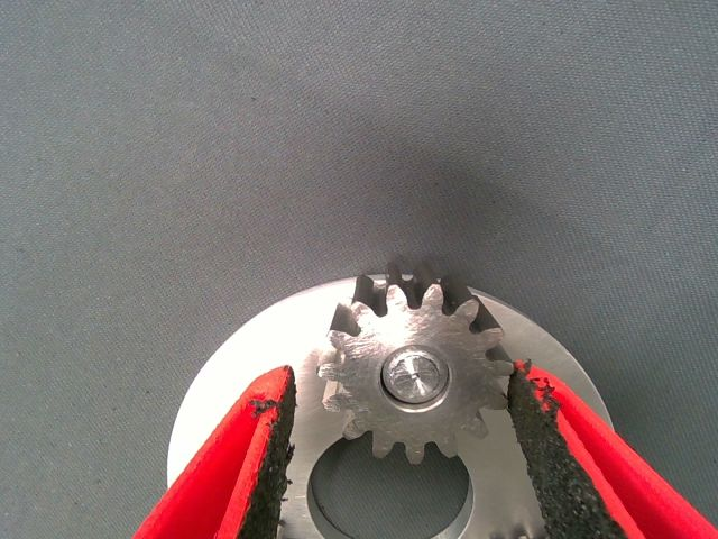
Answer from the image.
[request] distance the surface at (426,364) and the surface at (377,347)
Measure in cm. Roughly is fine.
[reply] Approx. 1 cm
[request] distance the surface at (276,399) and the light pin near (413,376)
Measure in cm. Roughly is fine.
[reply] Approx. 3 cm
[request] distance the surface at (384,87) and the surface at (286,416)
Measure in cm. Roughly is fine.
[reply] Approx. 8 cm
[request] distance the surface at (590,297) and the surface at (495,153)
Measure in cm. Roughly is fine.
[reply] Approx. 5 cm
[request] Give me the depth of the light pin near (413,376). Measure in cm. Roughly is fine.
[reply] Approx. 9 cm
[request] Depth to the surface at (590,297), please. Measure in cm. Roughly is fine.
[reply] Approx. 13 cm
